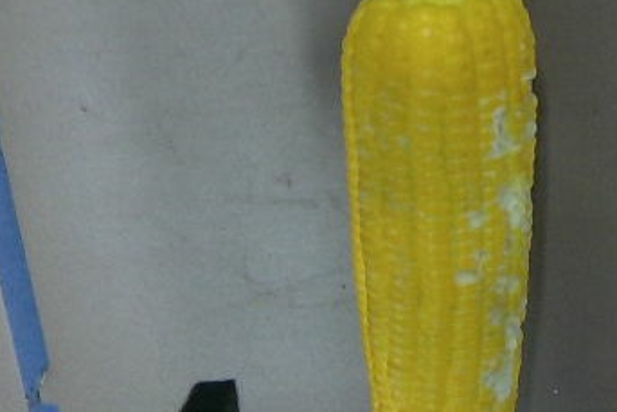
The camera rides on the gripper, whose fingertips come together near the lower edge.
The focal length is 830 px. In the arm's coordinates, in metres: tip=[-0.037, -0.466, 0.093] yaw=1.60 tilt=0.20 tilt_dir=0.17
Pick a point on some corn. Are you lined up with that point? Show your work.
Corn: pixel (439, 103)
Where the gripper would land: (464, 259)
Gap right in the image: about -0.006 m
Gap up in the image: about 0.041 m
Image right, in the arm's axes = (cos(yaw), sin(yaw)) = (cos(1.60), sin(1.60)) = (-0.029, 1.000)
Image up, in the arm's axes = (-sin(yaw), cos(yaw)) = (-1.000, -0.029)
Move = gap right * image right + gap up * image up = -0.006 * (-0.029, 1.000) + 0.041 * (-1.000, -0.029) = (-0.041, -0.007) m
New position = tip + move = (-0.037, -0.466) + (-0.041, -0.007) = (-0.078, -0.473) m
Length of the move = sqrt((-0.041)^2 + (-0.007)^2) = 0.042 m
Lined up (within 0.02 m)? 0.042 >= 0.02, so no
